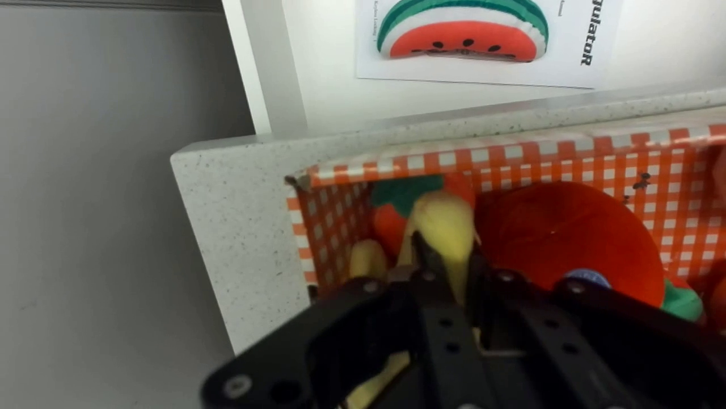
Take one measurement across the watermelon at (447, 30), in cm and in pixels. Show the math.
True size: about 13.1 cm
Edges: (379, 30), (548, 30)
Size in pixels = 548 - 379 = 169 px
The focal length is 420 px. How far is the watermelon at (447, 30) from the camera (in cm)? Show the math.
Distance from the camera = focal length * true size / size in pixels = 420 * 13.1 / 169 = 32.6 cm
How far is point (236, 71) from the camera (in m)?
0.525
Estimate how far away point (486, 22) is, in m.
0.305
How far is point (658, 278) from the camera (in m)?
0.182
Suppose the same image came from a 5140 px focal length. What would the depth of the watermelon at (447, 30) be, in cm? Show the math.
Distance from the camera = focal length * true size / size in pixels = 5140 * 13.1 / 169 = 398.4 cm
